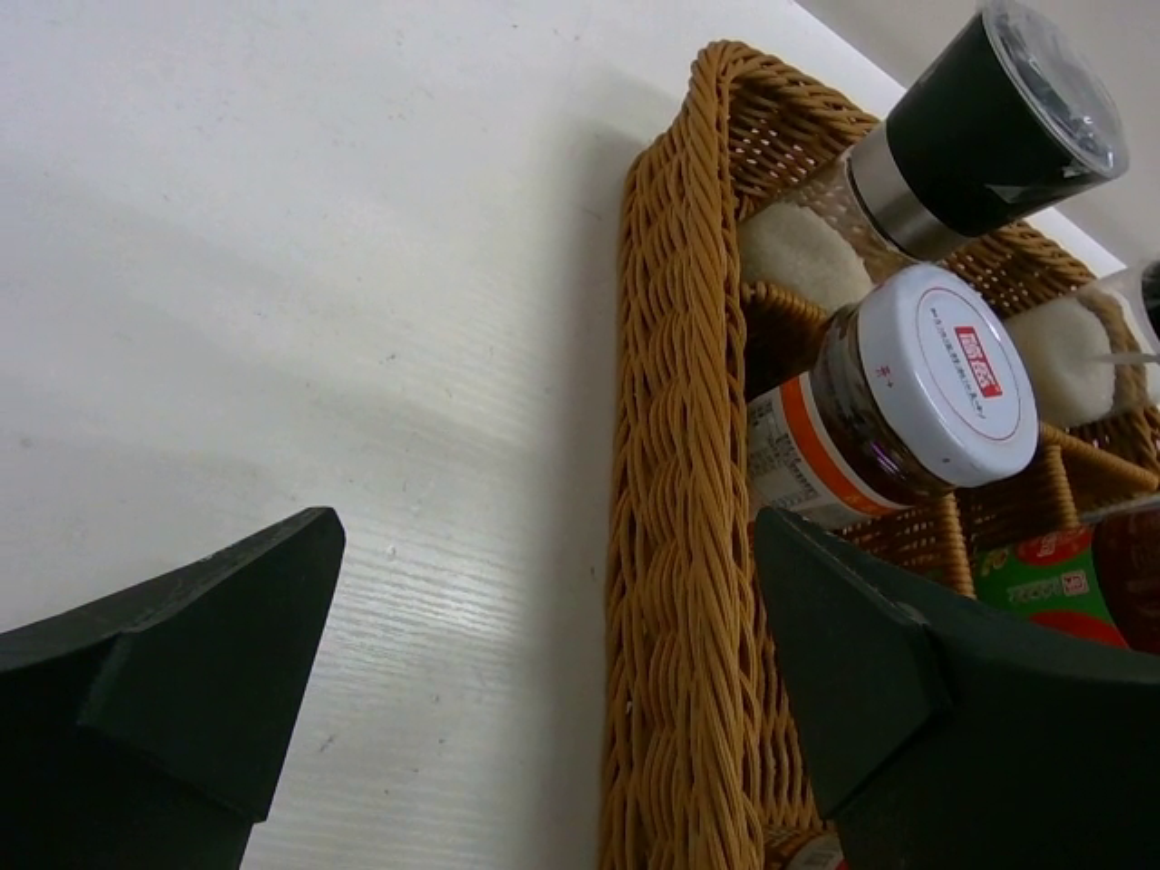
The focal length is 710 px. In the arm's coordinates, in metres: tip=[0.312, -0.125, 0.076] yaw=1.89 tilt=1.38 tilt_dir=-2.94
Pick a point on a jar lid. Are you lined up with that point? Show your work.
Jar lid: at (945, 370)
Where the gripper would land if lowered straight down: (432, 591)
Offset right in the picture ≈ 0.092 m
Offset up in the picture ≈ 0.045 m
Picture right, in the arm's axes = (cos(yaw), sin(yaw)) = (cos(1.89), sin(1.89)) = (-0.314, 0.949)
Picture up, in the arm's axes = (-sin(yaw), cos(yaw)) = (-0.949, -0.314)
Move = offset right × picture right + offset up × picture up = 0.092 × (-0.314, 0.949) + 0.045 × (-0.949, -0.314) = (-0.072, 0.073) m
Target = tip + move = (0.312, -0.125) + (-0.072, 0.073) = (0.240, -0.052) m
Length of the move = √((-0.072)² + 0.073²) = 0.103 m
Lined up (within 0.02 m)? 0.103 ≥ 0.02, so no
